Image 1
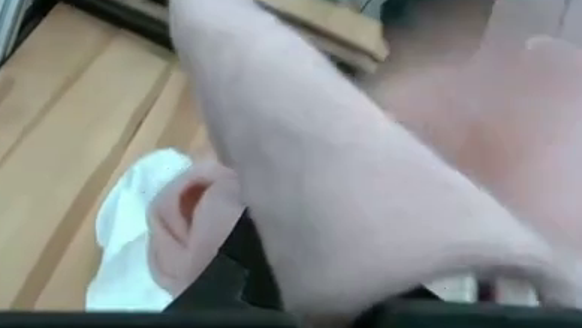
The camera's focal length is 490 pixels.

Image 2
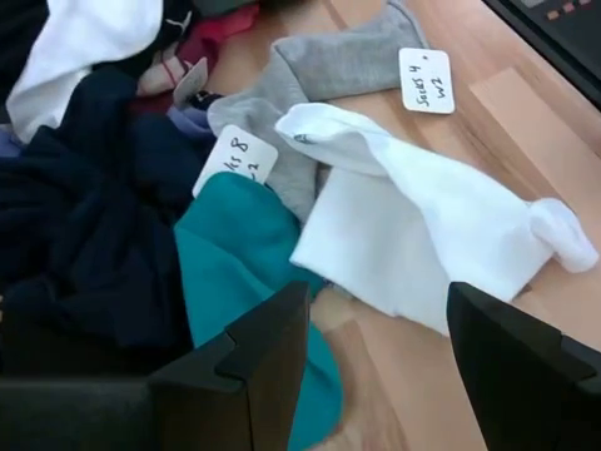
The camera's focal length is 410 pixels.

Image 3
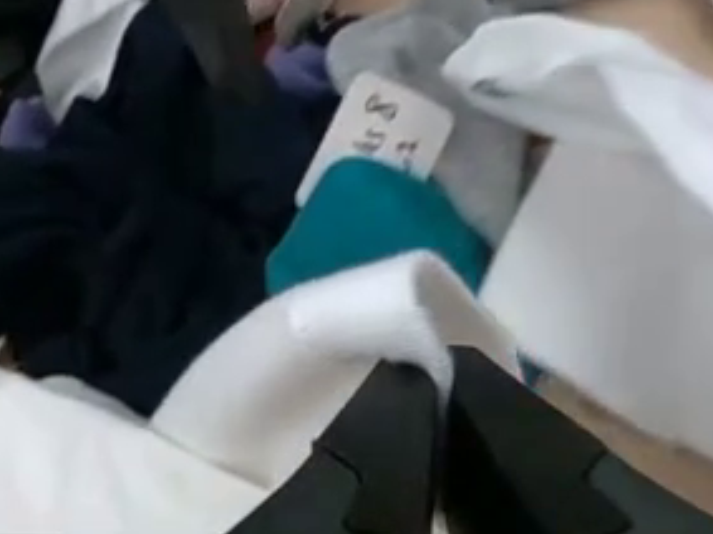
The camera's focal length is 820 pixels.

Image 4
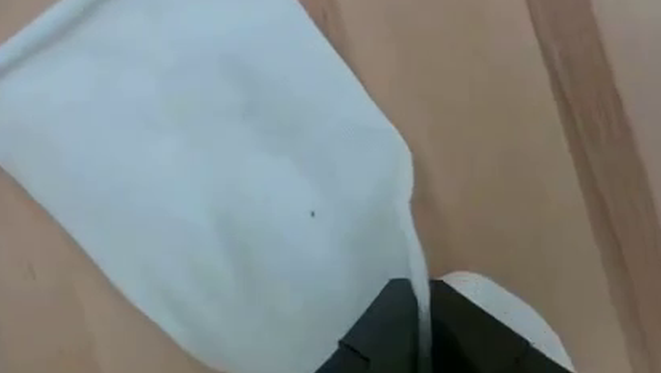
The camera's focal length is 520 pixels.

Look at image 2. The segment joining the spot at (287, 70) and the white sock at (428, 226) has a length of 6.0 inches.
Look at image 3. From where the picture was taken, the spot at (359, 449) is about 2.9 inches away.
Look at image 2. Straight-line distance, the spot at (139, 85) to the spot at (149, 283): 6.0 inches.
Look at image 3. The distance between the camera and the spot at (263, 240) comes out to 10.1 inches.
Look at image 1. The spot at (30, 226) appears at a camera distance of 14.1 inches.
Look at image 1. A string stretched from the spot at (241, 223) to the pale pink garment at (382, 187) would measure 1.0 inches.
